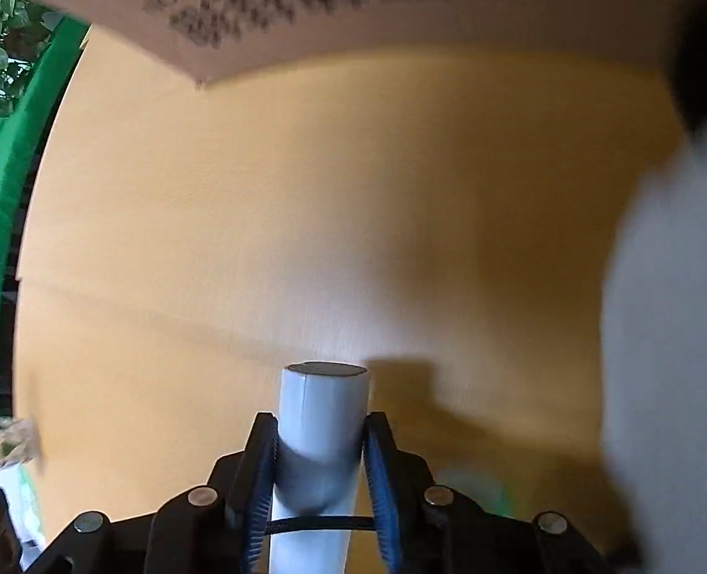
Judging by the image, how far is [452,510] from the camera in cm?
6.9

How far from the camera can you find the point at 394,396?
0.518 ft

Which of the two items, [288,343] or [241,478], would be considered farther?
[288,343]

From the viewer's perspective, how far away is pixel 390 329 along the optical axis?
163 millimetres

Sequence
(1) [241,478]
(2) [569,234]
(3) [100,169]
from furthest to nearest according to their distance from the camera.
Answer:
1. (3) [100,169]
2. (2) [569,234]
3. (1) [241,478]

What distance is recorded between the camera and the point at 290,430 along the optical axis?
0.346ft

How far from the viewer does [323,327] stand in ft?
0.579

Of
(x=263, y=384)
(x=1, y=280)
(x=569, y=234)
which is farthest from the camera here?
(x=1, y=280)

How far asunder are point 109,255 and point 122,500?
20.7 cm

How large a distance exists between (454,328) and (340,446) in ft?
0.235

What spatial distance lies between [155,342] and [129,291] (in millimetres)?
53

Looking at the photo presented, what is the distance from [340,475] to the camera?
104mm

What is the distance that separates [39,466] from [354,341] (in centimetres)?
47.4

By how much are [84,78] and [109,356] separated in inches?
16.80

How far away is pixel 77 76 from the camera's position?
0.406 meters

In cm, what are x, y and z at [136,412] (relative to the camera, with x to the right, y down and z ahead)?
(-15.4, 8.8, 23.2)

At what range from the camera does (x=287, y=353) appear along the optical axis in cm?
18.2

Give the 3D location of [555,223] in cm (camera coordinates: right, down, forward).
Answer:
(8.2, -2.7, 13.8)

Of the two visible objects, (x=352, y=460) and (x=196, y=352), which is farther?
(x=196, y=352)

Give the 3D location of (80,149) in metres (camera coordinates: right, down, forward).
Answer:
(-0.307, -0.167, 0.336)

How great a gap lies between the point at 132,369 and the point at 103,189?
17.6cm

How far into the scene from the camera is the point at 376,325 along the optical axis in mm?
166

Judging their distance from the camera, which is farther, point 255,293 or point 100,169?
point 100,169
